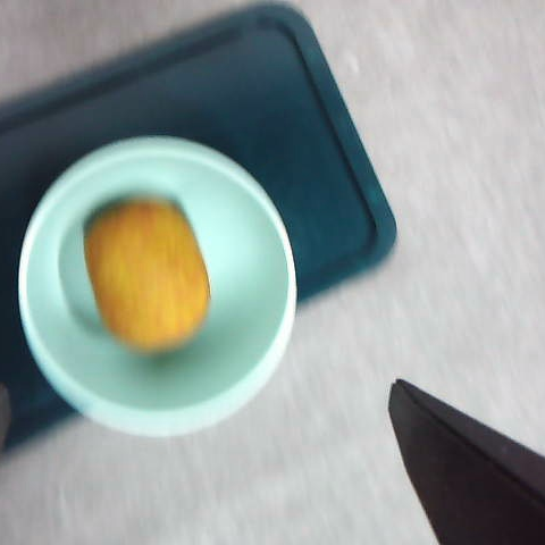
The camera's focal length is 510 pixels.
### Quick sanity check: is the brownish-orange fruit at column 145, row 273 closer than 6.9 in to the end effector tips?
Yes.

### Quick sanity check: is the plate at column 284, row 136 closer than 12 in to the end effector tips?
Yes.

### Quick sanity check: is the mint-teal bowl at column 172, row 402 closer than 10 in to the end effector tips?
Yes.

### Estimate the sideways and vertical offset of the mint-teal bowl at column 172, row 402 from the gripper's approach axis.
Left: 0.6 in, then down: 2.7 in.

